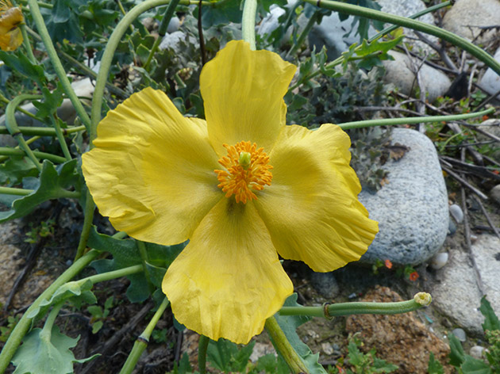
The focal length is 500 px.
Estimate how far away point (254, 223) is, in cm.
11.9
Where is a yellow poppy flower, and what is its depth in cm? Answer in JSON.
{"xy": [230, 192], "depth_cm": 11.7}
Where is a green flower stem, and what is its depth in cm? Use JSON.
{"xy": [412, 120], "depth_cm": 14.6}
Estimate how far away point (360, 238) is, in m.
0.113
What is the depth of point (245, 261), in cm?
11.4
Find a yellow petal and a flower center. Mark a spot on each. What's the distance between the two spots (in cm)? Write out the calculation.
Yellow petal: pixel (152, 169), depth: about 11.0 cm
Flower center: pixel (244, 171), depth: about 11.5 cm
Gap across the image: about 2.0 cm
Depth gap = 11.5 - 11.0 = 0.5 cm
Total distance = sqrt(gap across the image^2 + depth gap^2) = sqrt(2.0^2 + 0.5^2) = 2.1 cm
